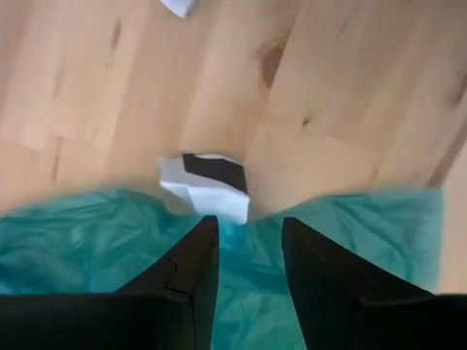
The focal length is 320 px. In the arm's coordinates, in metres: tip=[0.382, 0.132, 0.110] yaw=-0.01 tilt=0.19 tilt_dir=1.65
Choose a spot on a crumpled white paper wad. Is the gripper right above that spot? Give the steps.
Crumpled white paper wad: pixel (206, 185)
Spot straight below the gripper: (247, 190)
Gap right in the picture ≈ -0.023 m
Gap up in the picture ≈ 0.004 m
Picture right, in the arm's axes = (cos(yaw), sin(yaw)) = (cos(-0.01), sin(-0.01)) = (1.000, -0.010)
Picture up, in the arm's axes = (-sin(yaw), cos(yaw)) = (0.010, 1.000)
Move = gap right * picture right + gap up * picture up = -0.023 * (1.000, -0.010) + 0.004 * (0.010, 1.000) = (-0.023, 0.004) m
Goal = tip + move = (0.382, 0.132) + (-0.023, 0.004) = (0.359, 0.136) m
Length of the move = sqrt((-0.023)^2 + 0.004^2) = 0.023 m
Lined up (within 0.02 m)? 0.023 >= 0.02, so no
